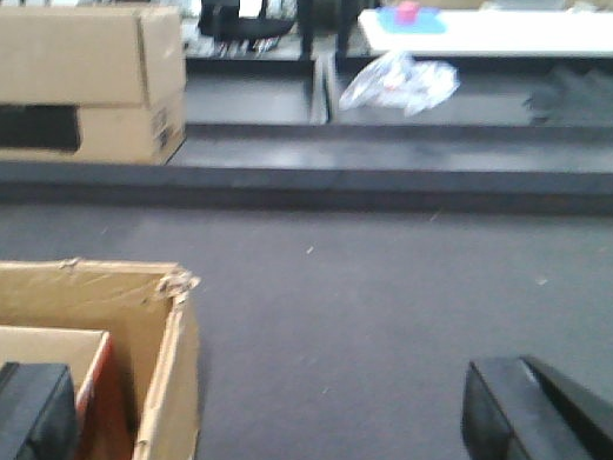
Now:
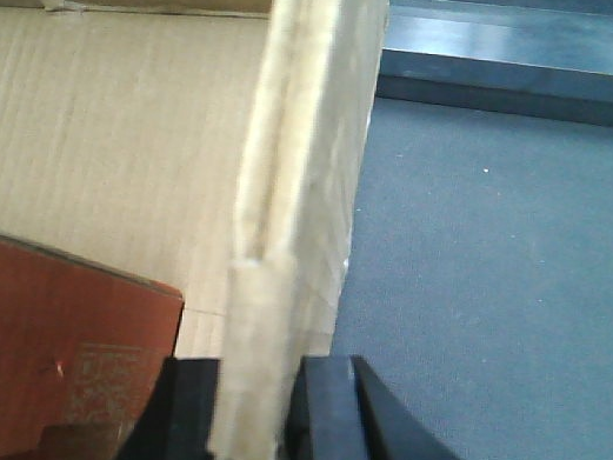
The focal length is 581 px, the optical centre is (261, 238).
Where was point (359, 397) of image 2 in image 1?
on the gripper
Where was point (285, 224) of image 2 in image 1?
moved
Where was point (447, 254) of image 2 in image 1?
[285, 314]
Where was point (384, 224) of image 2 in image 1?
[228, 298]
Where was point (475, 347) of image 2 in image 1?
[317, 380]
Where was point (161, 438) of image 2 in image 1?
on the gripper
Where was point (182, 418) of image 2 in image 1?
on the gripper
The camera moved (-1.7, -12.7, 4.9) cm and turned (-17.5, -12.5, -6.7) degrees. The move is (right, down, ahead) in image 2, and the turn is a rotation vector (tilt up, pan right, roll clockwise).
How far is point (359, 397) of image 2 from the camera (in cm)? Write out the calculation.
Match in image 1: it moves with the camera, so can't triangulate
Estimated depth ≈ 9.3 cm
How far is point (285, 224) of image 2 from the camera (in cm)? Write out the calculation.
Match in image 1: it moved, so can't triangulate
Estimated depth ≈ 8.1 cm
